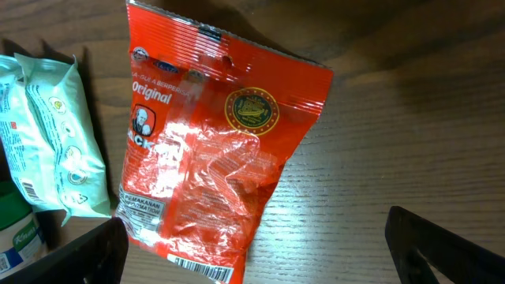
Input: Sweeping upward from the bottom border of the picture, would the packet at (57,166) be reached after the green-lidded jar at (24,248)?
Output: Yes.
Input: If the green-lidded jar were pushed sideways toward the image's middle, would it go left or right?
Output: Right.
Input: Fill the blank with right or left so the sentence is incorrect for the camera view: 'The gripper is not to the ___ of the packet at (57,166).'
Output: Right.
